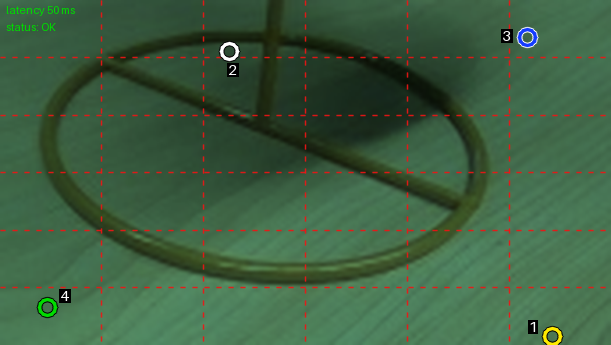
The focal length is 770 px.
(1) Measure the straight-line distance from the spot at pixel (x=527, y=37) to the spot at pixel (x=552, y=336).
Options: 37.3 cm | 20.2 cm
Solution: 20.2 cm
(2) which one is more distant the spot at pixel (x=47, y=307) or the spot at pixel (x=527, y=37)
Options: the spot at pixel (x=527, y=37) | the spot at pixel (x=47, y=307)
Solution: the spot at pixel (x=527, y=37)
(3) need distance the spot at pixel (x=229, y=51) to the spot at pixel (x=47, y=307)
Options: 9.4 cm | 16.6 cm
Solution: 16.6 cm
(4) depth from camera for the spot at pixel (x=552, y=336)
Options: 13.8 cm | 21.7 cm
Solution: 21.7 cm
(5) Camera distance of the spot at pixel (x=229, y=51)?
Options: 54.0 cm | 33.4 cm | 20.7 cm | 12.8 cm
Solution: 33.4 cm
